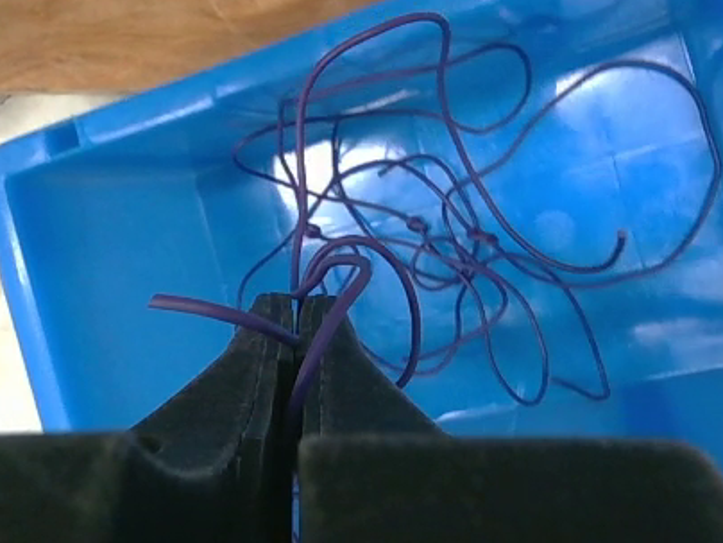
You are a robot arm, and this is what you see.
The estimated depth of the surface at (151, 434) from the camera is 7.7 cm.
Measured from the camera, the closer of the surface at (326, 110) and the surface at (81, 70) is the surface at (326, 110).
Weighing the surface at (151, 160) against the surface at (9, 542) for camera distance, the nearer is the surface at (9, 542).
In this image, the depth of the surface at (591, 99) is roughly 26.0 cm.
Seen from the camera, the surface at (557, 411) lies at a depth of 27.2 cm.
